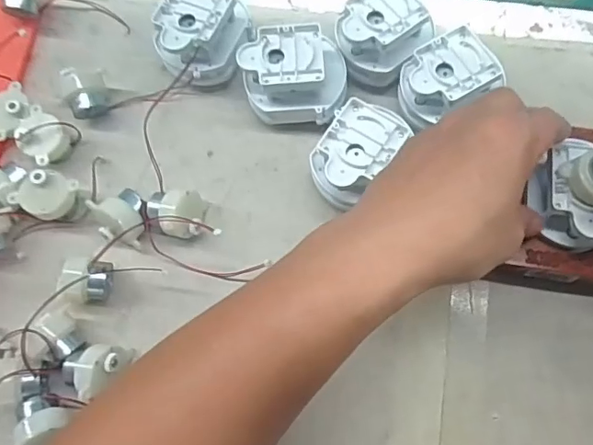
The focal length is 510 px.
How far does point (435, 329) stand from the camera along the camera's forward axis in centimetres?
32.4

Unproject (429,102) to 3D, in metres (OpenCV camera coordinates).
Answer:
(0.090, -0.081, 0.341)

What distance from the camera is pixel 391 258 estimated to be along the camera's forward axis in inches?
8.52

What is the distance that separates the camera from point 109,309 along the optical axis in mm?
345

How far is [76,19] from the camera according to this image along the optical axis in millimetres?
414

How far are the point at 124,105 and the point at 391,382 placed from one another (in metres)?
0.273

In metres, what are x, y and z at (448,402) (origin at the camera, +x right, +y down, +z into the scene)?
(0.095, 0.112, 0.315)

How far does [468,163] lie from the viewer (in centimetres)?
22.2

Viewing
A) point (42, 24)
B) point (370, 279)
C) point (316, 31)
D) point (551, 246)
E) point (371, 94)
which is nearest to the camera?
point (370, 279)

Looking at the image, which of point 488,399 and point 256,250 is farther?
point 256,250

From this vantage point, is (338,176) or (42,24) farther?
(42,24)

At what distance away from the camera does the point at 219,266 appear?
1.149ft

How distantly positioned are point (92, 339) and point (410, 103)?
261mm

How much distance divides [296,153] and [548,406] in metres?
0.234

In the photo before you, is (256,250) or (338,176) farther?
(256,250)

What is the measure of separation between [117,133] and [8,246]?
0.105m

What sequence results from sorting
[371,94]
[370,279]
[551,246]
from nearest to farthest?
[370,279] < [551,246] < [371,94]

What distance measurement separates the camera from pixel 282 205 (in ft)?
1.188

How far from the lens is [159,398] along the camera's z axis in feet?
0.756

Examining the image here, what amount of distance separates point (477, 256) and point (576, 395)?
0.153 meters

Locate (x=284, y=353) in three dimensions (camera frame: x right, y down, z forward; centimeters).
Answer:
(-0.4, 5.2, 20.6)

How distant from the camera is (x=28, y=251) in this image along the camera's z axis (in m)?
0.363

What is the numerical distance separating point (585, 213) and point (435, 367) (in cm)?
12.8
